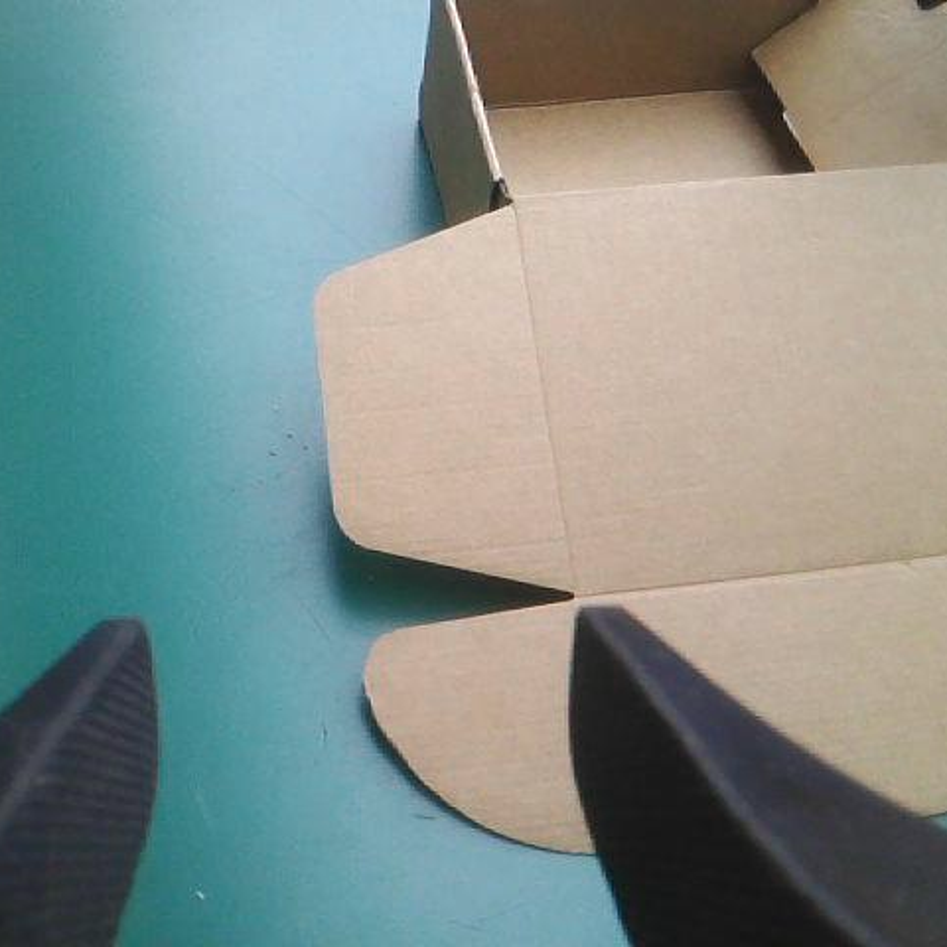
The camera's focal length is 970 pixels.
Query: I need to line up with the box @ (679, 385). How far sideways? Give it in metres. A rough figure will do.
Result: 0.13 right
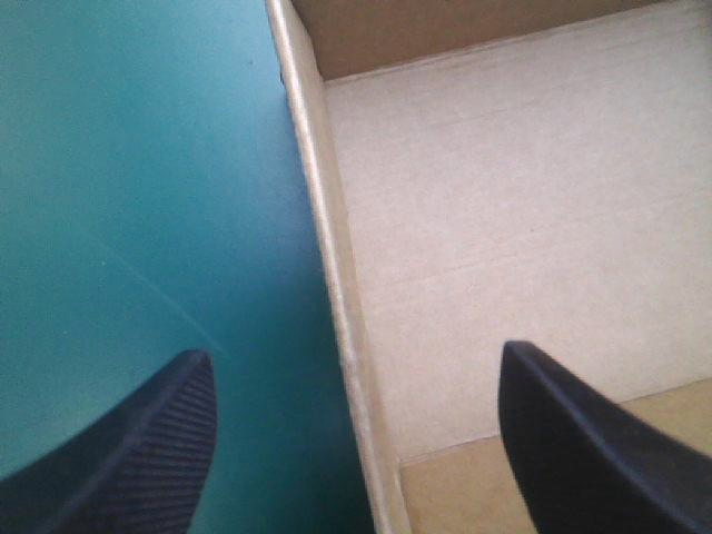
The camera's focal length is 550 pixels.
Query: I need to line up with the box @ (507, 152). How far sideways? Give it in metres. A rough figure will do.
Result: 0.07 right
